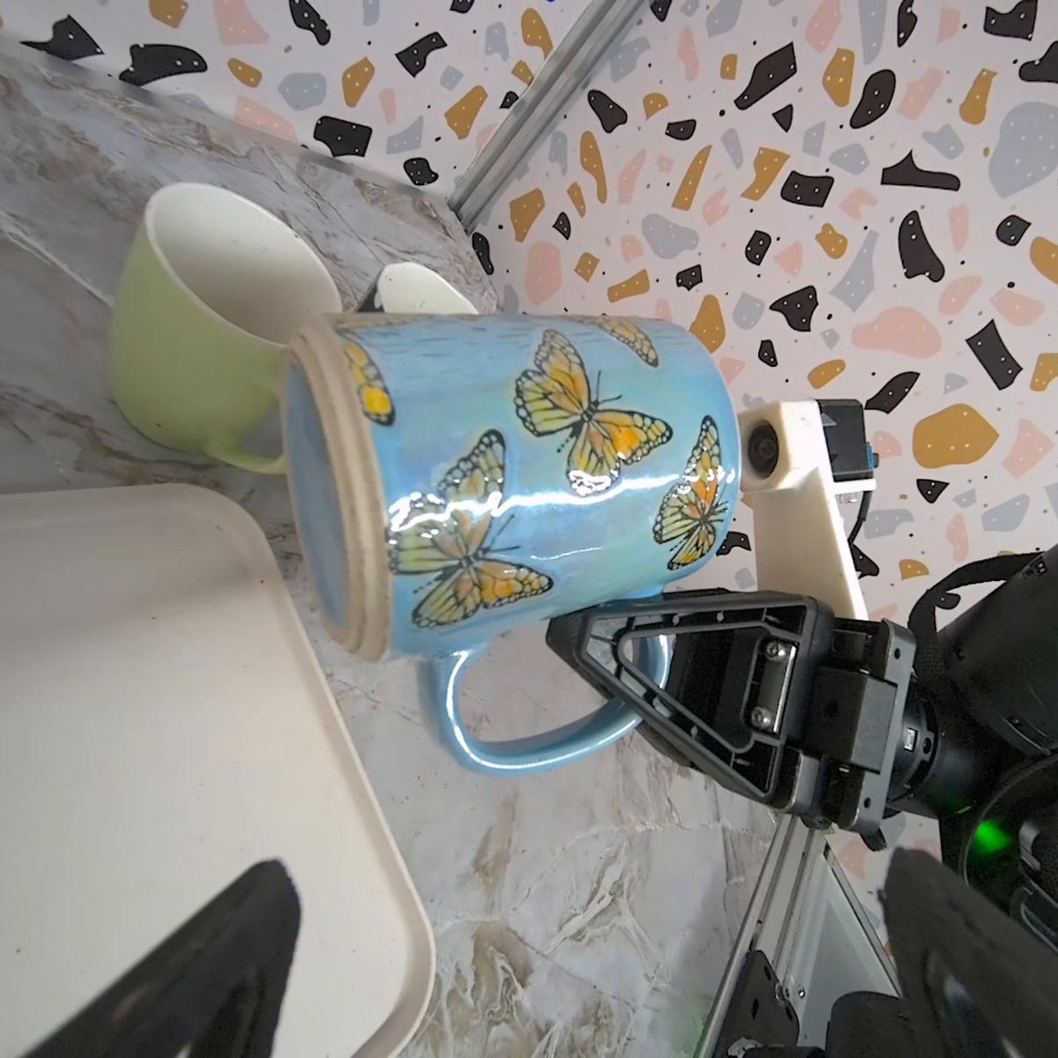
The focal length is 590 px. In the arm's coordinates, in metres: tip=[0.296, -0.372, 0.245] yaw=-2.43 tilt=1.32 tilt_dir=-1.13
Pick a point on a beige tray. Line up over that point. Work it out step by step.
Beige tray: at (50, 721)
Spot straight below the gripper: (141, 1017)
Offset right in the picture ≈ -0.071 m
Offset up in the picture ≈ 0.082 m
Picture right, in the arm's axes = (cos(yaw), sin(yaw)) = (cos(-2.43), sin(-2.43)) = (-0.757, -0.653)
Picture up, in the arm's axes = (-sin(yaw), cos(yaw)) = (0.653, -0.757)
Move = offset right · picture right + offset up · picture up = -0.071 · (-0.757, -0.653) + 0.082 · (0.653, -0.757) = (0.107, -0.016) m
Target = tip + move = (0.296, -0.372) + (0.107, -0.016) = (0.403, -0.388) m
Length of the move = √(0.107² + (-0.016)²) = 0.108 m
Lined up to begin with (within 0.02 m)? 0.108 ≥ 0.02, so no
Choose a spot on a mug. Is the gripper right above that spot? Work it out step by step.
Mug: at (227, 280)
Spot straight below the gripper: (141, 1017)
Offset right in the picture ≈ -0.106 m, ignoring height (the point only appears right of the landing spot because of the viewpoint)
Offset up in the picture ≈ 0.264 m
Picture right, in the arm's axes = (cos(yaw), sin(yaw)) = (cos(-2.43), sin(-2.43)) = (-0.757, -0.653)
Picture up, in the arm's axes = (-sin(yaw), cos(yaw)) = (0.653, -0.757)
Move = offset right · picture right + offset up · picture up = -0.106 · (-0.757, -0.653) + 0.264 · (0.653, -0.757) = (0.253, -0.131) m
Target = tip + move = (0.296, -0.372) + (0.253, -0.131) = (0.549, -0.503) m
Length of the move = √(0.253² + (-0.131)²) = 0.285 m
Lined up (within 0.02 m)? 0.285 ≥ 0.02, so no
